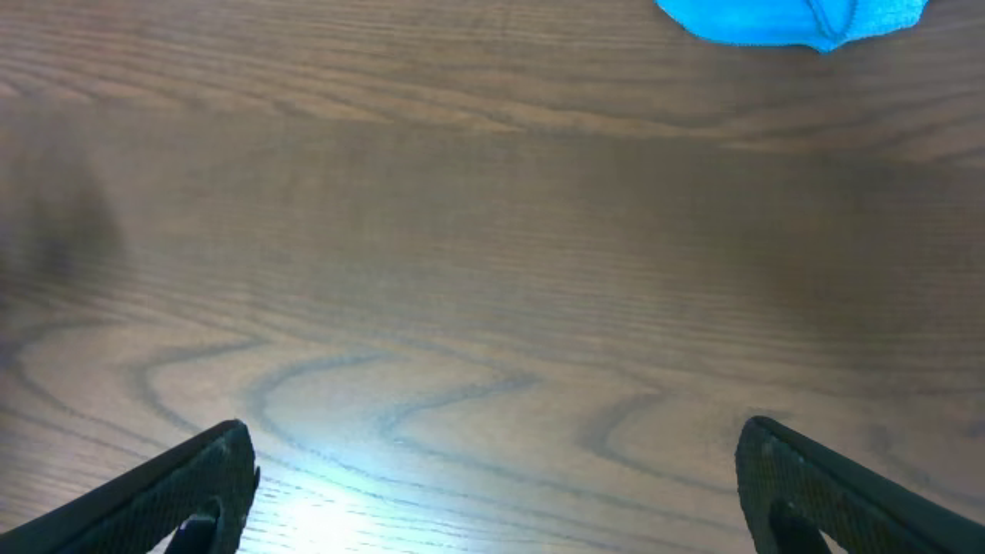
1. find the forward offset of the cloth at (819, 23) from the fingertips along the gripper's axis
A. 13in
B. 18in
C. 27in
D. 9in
A. 13in
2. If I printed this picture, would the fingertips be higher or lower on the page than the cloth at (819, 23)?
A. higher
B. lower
B. lower
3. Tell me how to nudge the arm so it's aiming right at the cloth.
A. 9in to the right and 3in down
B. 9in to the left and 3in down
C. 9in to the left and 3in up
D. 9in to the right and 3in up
D. 9in to the right and 3in up
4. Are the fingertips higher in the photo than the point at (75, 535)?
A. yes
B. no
A. yes
